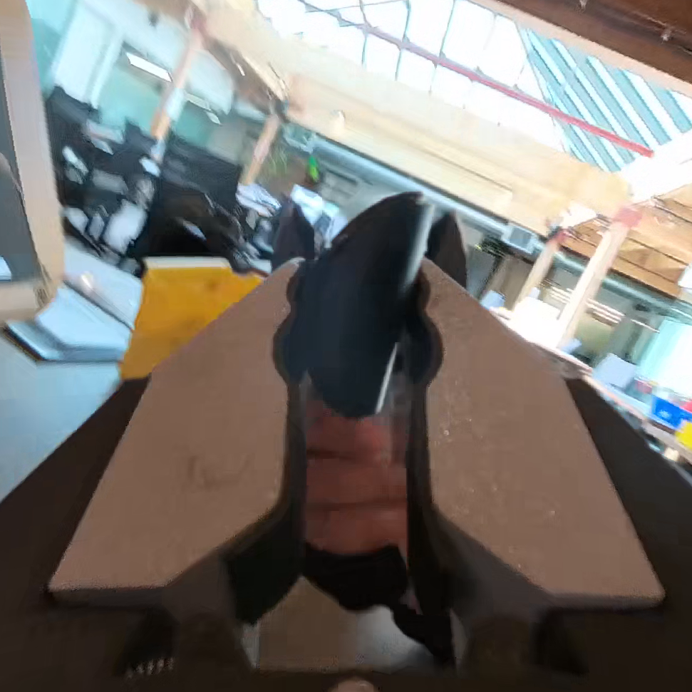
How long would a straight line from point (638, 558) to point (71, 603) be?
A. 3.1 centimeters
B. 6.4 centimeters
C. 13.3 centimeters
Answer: B.
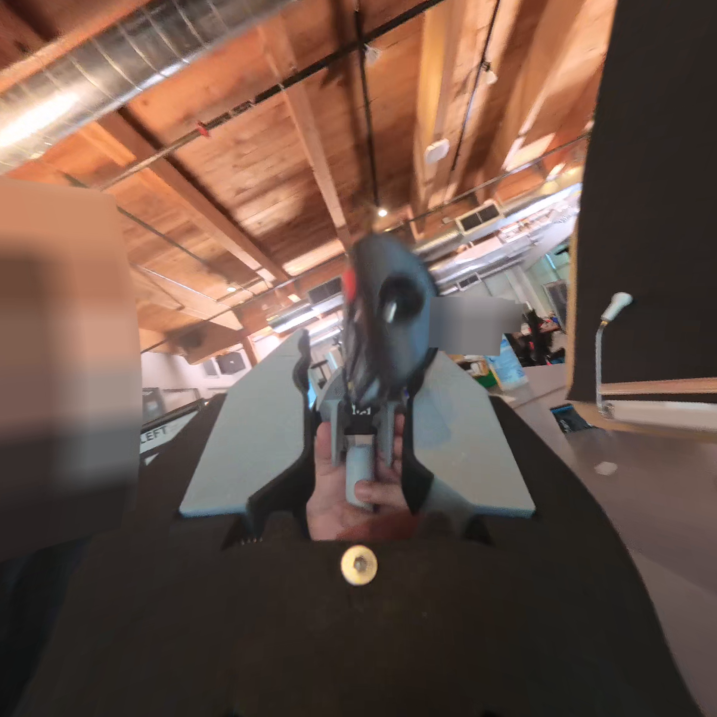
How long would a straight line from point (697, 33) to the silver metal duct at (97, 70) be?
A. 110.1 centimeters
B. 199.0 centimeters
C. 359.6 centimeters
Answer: B.
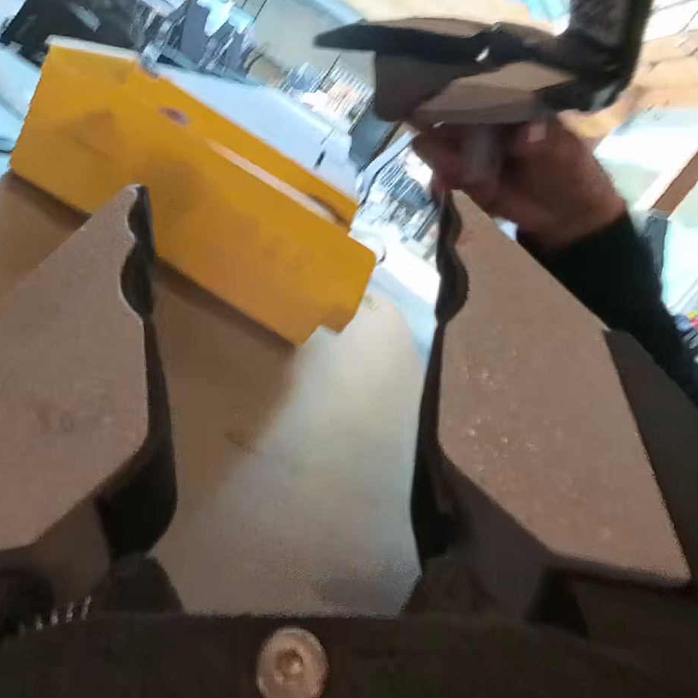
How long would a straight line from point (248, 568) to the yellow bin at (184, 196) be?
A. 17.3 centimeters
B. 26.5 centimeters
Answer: B.
